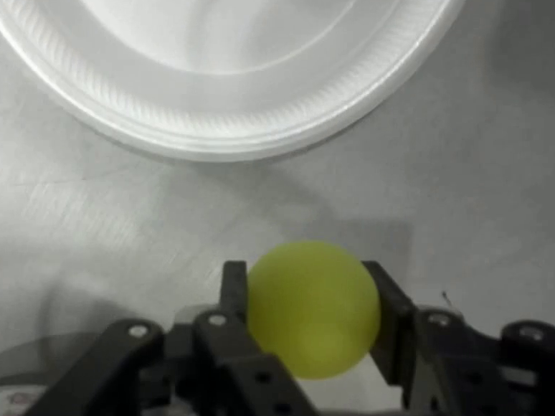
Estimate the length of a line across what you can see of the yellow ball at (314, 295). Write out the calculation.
Real size ~ 4.2 cm
Endpoints: (314, 241), (314, 379)
Apparent size = 379 - 241 = 138 px
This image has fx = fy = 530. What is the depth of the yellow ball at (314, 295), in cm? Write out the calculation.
Depth = focal length * real size / apparent size = 530 * 4.2 / 138 = 16.1 cm
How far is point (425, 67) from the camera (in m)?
0.267
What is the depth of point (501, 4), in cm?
25.9
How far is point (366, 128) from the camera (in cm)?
27.6
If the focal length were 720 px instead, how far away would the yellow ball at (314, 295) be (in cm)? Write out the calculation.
Depth = focal length * real size / apparent size = 720 * 4.2 / 138 = 21.9 cm
